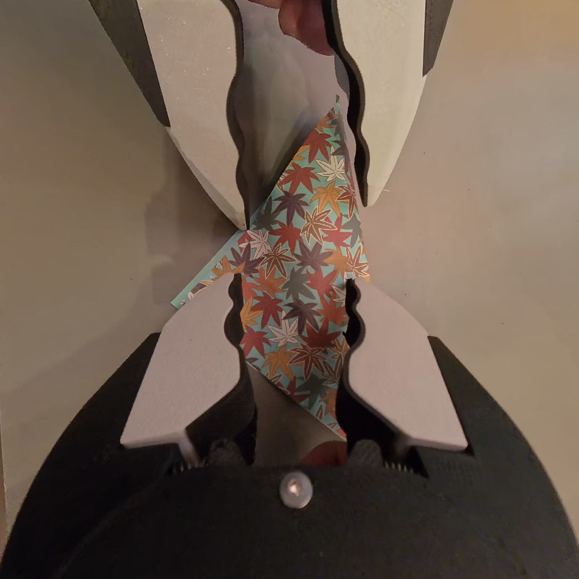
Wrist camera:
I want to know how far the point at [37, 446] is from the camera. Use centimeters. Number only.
12.0

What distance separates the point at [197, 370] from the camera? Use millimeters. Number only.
76

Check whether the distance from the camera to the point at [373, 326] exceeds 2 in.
yes

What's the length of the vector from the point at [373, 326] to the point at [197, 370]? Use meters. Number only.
0.058

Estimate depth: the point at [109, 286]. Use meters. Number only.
0.137

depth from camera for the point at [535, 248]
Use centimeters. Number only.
18.0

